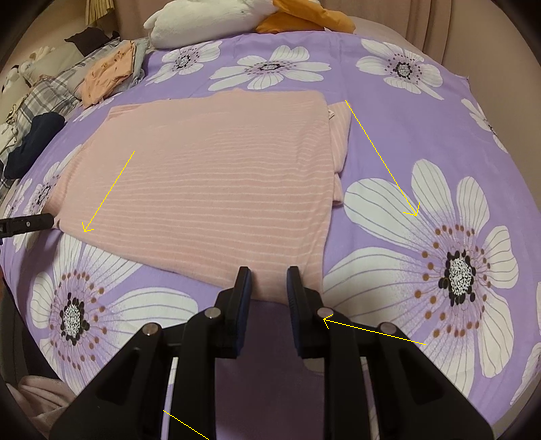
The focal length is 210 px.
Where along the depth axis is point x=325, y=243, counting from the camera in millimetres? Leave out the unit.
133
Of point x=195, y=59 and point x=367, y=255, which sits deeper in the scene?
point x=195, y=59
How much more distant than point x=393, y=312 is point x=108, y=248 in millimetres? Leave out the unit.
31
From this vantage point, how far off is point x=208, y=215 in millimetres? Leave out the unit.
138
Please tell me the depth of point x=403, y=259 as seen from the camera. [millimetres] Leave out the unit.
123
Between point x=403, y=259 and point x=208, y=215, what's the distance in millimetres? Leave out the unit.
140
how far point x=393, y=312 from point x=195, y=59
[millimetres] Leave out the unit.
665
